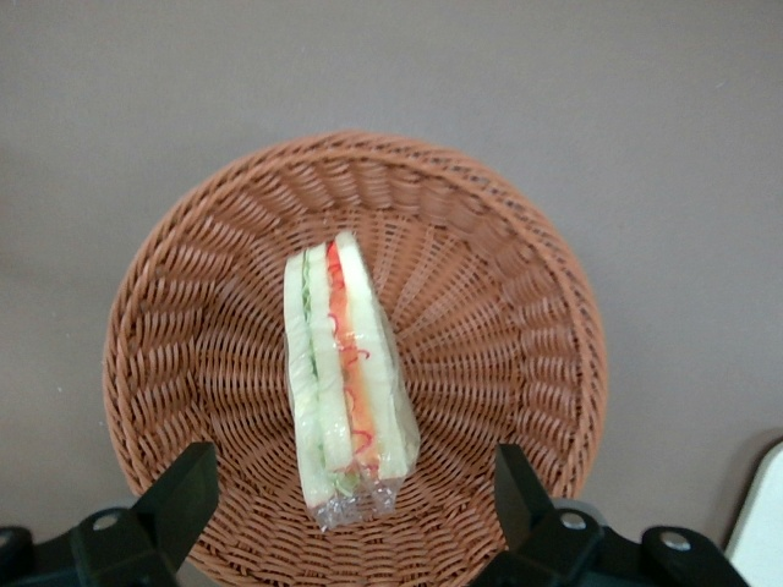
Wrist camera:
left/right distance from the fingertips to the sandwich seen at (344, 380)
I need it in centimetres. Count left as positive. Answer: 1.1
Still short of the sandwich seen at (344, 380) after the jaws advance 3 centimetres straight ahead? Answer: Yes
